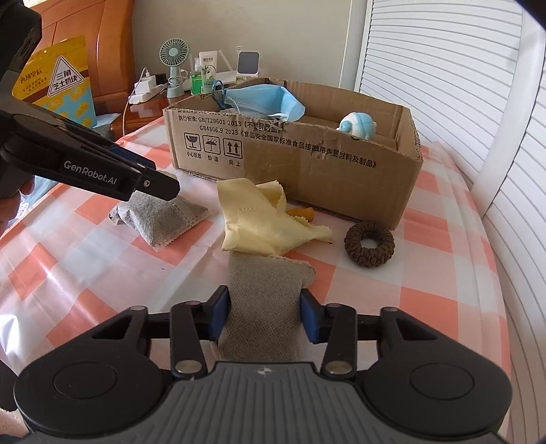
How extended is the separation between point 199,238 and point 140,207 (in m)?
0.062

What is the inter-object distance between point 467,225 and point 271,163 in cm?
24.3

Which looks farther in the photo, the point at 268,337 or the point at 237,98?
the point at 237,98

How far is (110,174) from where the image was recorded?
0.382ft

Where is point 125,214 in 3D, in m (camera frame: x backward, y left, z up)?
(-0.207, 0.127, 0.018)

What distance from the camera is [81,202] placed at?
0.245 metres

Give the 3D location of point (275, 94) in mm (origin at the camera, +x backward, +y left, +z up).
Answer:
(-344, -17, 211)

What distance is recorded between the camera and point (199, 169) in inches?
10.54

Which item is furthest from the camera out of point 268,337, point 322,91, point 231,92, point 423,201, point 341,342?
point 322,91

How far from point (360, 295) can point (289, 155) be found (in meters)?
0.128

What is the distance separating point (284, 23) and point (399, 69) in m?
0.485

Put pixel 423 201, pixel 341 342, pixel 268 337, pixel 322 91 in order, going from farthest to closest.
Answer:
pixel 322 91 > pixel 423 201 > pixel 268 337 > pixel 341 342

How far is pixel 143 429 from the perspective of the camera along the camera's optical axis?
34mm

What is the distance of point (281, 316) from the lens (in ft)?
0.412

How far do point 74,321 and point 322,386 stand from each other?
0.184 m

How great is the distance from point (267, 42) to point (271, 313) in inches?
39.97

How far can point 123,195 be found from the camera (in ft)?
0.422

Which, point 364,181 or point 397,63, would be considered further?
point 397,63

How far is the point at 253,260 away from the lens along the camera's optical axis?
0.148 meters

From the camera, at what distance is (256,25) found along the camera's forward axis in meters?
0.727

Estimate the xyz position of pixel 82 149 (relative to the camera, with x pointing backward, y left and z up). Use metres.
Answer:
(-0.106, 0.098, 0.046)

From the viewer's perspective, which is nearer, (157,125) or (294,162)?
(294,162)

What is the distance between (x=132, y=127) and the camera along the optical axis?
59.7 centimetres
